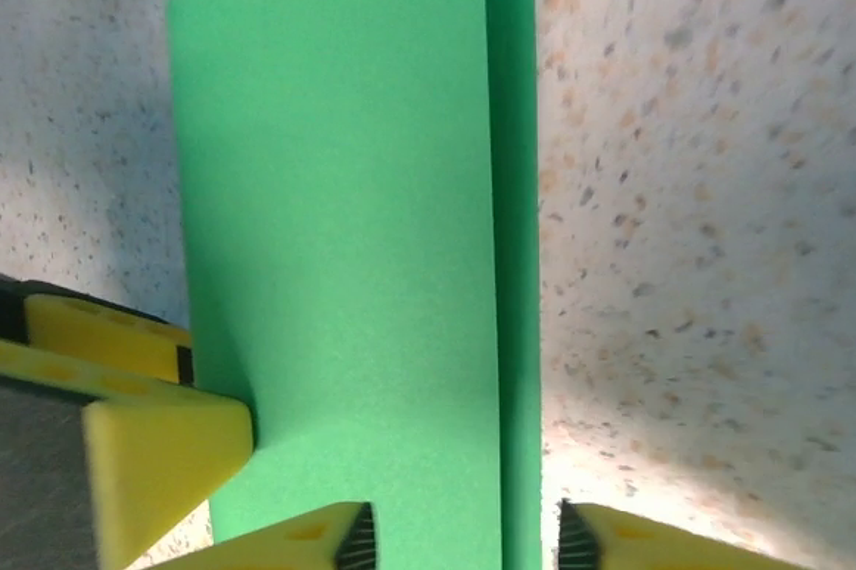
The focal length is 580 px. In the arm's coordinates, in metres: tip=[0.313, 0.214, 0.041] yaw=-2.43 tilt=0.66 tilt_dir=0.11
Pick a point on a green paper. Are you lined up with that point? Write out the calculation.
Green paper: pixel (330, 93)
Where the gripper would land, going straight down: (550, 467)
Gap right in the image: about -0.042 m
Gap up in the image: about 0.078 m
Image right, in the arm's axes = (cos(yaw), sin(yaw)) = (cos(-2.43), sin(-2.43)) = (-0.757, -0.653)
Image up, in the arm's axes = (-sin(yaw), cos(yaw)) = (0.653, -0.757)
Move = gap right * image right + gap up * image up = -0.042 * (-0.757, -0.653) + 0.078 * (0.653, -0.757) = (0.083, -0.032) m
New position = tip + move = (0.313, 0.214) + (0.083, -0.032) = (0.396, 0.182) m
Distance to move = sqrt(0.083^2 + (-0.032)^2) = 0.089 m
Lined up (within 0.02 m)? 0.089 >= 0.02, so no
